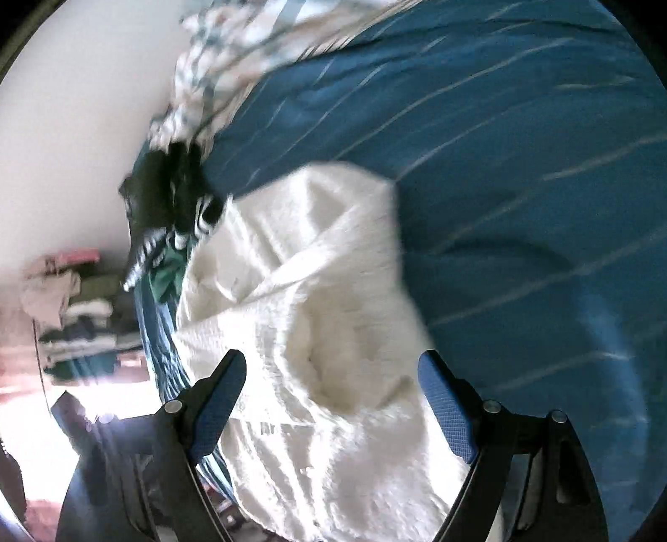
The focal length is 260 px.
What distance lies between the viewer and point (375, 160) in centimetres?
20.7

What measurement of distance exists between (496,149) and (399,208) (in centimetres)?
9.0

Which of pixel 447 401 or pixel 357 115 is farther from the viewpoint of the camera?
pixel 357 115

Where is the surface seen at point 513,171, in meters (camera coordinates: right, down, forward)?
(0.123, -0.070, 0.137)

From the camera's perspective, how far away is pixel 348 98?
0.224 metres

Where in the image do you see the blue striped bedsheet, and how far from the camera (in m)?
[522,174], 0.133 m

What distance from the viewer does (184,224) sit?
15.85 inches

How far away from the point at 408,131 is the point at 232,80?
16.14 inches

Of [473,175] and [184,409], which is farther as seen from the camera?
[473,175]

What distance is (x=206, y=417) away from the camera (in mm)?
65

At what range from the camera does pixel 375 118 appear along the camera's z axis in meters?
0.206

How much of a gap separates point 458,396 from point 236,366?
0.085 meters

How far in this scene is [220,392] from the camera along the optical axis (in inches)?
3.08

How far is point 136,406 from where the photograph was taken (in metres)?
1.578

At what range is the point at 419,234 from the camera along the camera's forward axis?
7.17 inches

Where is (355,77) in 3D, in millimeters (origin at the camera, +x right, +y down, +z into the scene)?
(23, -206, 218)

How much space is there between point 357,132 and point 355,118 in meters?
0.019

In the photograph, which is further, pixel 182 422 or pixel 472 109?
pixel 472 109
